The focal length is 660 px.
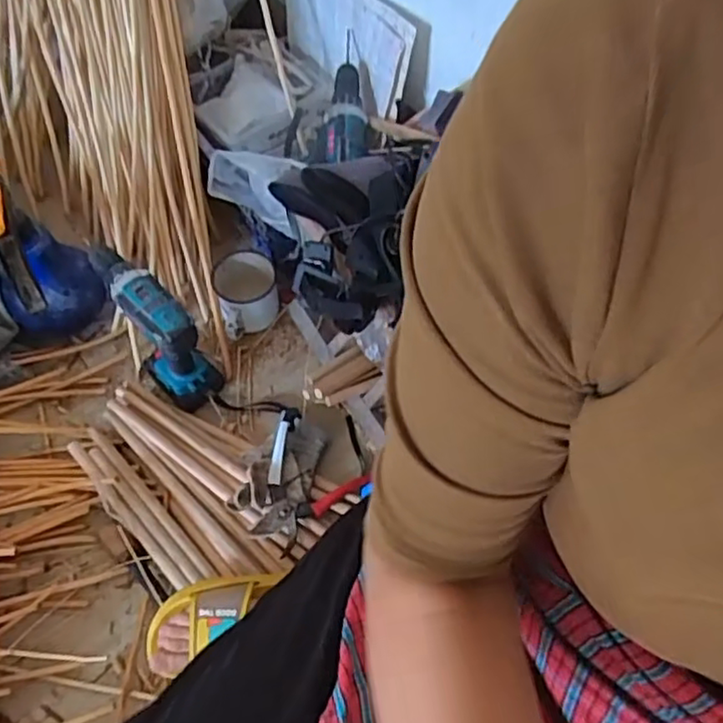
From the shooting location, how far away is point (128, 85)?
955mm

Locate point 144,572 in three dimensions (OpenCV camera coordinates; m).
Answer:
(-0.266, 0.258, 0.802)

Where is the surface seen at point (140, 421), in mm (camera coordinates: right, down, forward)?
(-297, 80, 881)

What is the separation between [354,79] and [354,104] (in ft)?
0.117

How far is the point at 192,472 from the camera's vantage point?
33.40 inches

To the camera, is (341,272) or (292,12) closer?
(341,272)

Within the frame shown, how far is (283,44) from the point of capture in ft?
3.619

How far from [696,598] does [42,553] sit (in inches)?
31.47

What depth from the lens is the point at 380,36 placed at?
89.9 centimetres

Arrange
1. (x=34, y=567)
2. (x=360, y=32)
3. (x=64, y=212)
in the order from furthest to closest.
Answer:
(x=64, y=212) > (x=360, y=32) > (x=34, y=567)

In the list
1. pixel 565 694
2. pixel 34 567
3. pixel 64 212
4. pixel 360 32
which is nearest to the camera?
pixel 565 694

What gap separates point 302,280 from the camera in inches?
27.30

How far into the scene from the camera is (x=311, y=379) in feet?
2.981

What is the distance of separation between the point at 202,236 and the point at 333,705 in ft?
2.299

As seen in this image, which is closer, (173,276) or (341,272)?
(341,272)

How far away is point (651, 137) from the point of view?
16.5 cm

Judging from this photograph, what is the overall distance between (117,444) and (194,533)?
0.174 metres

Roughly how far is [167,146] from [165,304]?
30.8 cm

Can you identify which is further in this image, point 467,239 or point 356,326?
point 356,326

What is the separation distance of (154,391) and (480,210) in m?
0.794

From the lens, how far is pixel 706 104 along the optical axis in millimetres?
161

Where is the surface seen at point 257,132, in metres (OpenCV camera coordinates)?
(-0.158, -0.349, 0.998)

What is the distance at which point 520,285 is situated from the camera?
202 millimetres
